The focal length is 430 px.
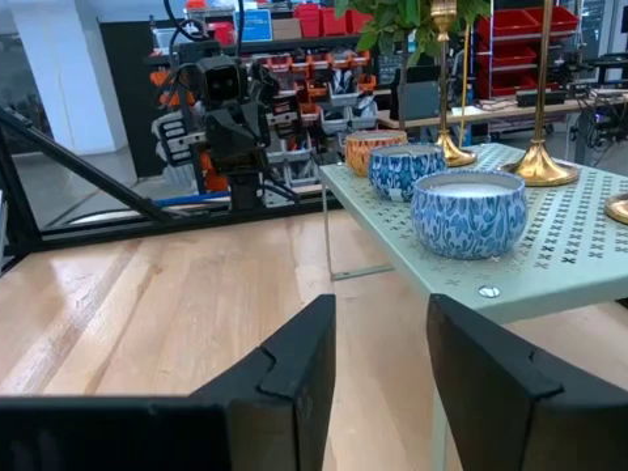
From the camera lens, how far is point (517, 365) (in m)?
0.07

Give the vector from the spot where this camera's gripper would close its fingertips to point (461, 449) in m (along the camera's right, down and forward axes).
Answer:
(0.012, 0.024, -0.027)

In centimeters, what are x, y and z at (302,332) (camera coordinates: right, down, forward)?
(-0.2, 1.9, 8.1)

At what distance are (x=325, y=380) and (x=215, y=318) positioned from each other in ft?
1.30

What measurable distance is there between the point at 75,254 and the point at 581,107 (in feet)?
8.86

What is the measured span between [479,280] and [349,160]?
23.3 cm

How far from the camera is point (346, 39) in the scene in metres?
2.22

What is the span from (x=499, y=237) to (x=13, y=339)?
0.50m

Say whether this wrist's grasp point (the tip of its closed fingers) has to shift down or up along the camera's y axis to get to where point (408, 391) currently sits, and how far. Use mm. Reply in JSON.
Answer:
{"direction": "down", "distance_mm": 103}

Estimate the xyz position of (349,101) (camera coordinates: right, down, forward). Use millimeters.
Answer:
(197, -723, 2274)

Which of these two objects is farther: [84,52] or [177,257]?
[84,52]

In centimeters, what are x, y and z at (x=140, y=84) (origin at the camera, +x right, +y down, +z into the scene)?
(-155.4, -136.0, 388.4)

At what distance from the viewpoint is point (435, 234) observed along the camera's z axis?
0.22m

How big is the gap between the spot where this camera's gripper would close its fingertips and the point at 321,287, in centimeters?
39.0

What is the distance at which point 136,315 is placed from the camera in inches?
19.06

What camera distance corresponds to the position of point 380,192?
12.94 inches

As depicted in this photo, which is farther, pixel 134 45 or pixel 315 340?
pixel 134 45

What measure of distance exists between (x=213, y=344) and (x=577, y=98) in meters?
2.85

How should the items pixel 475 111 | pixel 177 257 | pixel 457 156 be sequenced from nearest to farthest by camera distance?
pixel 457 156
pixel 177 257
pixel 475 111

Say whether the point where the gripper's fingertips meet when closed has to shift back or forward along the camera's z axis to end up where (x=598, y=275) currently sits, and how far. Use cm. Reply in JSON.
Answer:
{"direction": "forward", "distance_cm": 8.4}

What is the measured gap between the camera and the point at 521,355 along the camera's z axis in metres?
0.07

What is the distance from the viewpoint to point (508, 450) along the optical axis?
6.3 centimetres

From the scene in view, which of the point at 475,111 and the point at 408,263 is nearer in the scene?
the point at 408,263

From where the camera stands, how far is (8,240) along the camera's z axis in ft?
2.28

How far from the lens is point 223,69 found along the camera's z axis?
0.53m

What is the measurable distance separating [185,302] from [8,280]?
0.31m

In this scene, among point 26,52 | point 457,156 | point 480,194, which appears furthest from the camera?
point 26,52
